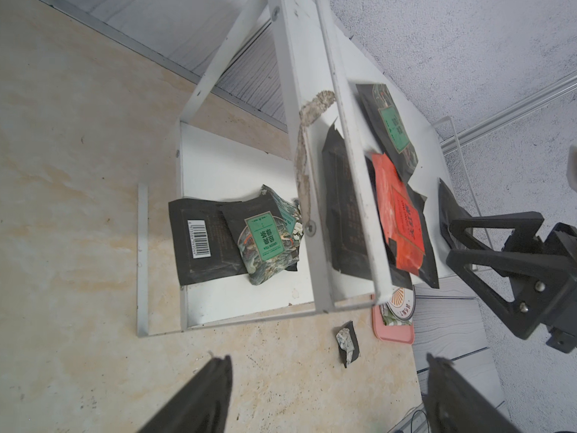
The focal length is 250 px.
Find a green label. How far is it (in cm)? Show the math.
Pixel: (262, 225)
Opposite edges: (257, 215), (275, 256)
Apparent span = √((275 − 257)² + (256 − 215)²) = 45 px
Physical span ≈ 4.9 cm
Depth = focal length × physical span ÷ apparent span = 250 × 4.9 ÷ 45 = 27.2 cm
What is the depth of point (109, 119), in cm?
35.8
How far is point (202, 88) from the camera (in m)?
0.235
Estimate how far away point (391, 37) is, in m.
0.500
